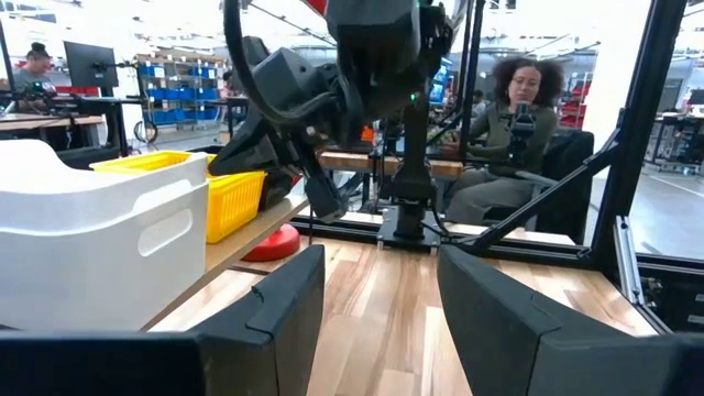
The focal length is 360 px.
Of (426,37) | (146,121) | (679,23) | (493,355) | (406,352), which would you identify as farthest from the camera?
(146,121)

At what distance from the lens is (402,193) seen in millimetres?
701

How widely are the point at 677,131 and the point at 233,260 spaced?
6065mm

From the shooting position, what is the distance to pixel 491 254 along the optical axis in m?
0.695

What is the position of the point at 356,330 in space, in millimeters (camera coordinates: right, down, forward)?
(3, 173, 474)

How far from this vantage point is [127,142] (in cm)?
379.7

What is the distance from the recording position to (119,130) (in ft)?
12.083

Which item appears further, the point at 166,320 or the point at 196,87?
the point at 196,87

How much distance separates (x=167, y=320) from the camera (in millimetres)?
478

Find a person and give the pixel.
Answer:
(517, 122)

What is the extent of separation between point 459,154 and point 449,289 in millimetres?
1582

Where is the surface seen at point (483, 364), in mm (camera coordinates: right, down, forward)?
(28, 35, 76)

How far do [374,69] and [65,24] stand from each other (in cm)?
526.1

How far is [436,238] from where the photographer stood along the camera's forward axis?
72.2 centimetres

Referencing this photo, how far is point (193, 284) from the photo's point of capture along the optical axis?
0.929ft

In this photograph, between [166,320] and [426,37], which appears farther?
[166,320]

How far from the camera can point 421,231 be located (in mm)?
730

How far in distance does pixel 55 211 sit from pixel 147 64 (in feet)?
15.981
